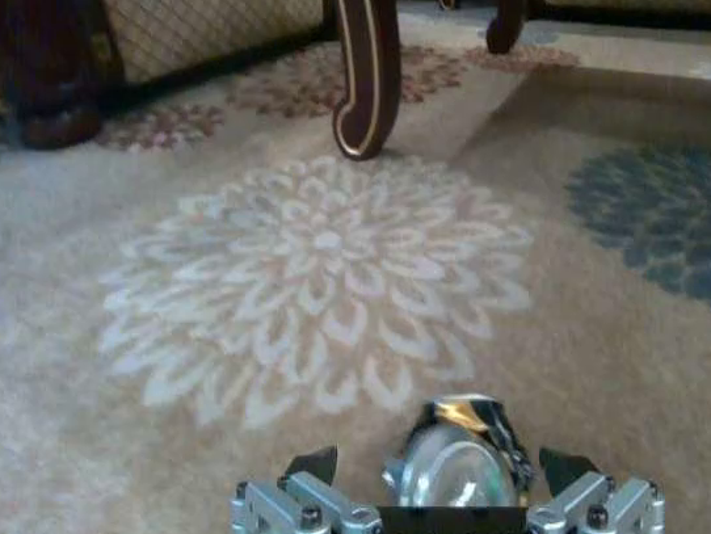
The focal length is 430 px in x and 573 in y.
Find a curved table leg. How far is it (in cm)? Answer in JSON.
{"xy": [382, 82], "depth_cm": 59.0}
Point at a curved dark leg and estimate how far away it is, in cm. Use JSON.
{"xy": [505, 29], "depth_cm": 114.2}
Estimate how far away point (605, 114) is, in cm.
76.4
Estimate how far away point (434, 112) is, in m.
0.798
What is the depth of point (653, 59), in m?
1.067
